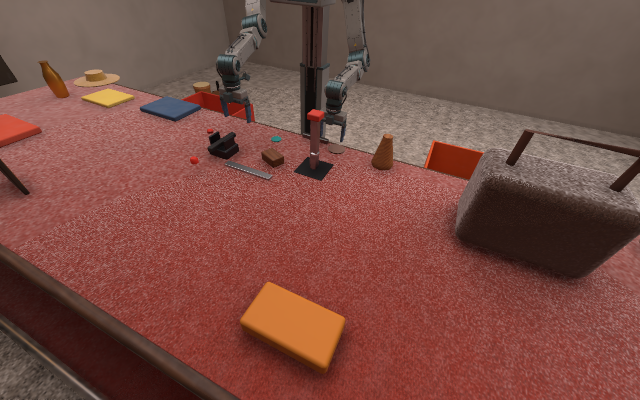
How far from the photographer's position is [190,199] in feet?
3.185

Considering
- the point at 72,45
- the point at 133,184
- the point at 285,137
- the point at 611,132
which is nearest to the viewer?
the point at 133,184

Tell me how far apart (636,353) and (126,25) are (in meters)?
4.712

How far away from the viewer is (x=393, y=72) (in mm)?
3884

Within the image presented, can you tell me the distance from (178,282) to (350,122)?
9.143 feet

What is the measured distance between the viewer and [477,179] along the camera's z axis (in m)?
0.794

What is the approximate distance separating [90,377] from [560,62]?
15.795 ft

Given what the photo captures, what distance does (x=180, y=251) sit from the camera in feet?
2.625

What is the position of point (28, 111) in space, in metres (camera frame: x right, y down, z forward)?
(-1.553, -0.472, 1.431)

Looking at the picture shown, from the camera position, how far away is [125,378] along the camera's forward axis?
3.853 ft

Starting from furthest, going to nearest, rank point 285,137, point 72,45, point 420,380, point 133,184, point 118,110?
1. point 72,45
2. point 118,110
3. point 285,137
4. point 133,184
5. point 420,380

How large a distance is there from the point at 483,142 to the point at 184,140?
2.955m

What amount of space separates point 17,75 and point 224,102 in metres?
2.925

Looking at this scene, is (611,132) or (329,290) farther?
(611,132)

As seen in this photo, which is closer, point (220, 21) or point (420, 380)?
point (420, 380)

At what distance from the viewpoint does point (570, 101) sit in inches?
127.32

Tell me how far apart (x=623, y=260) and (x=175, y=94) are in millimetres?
4271

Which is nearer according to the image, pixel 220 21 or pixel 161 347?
pixel 161 347

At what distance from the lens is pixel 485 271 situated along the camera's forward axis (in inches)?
31.14

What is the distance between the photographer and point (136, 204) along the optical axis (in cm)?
94.0

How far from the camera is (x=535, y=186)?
0.681m

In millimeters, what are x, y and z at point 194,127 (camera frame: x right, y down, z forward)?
(-642, -371, 1373)

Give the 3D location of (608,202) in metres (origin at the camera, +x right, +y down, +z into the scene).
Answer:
(0.689, 0.006, 0.642)
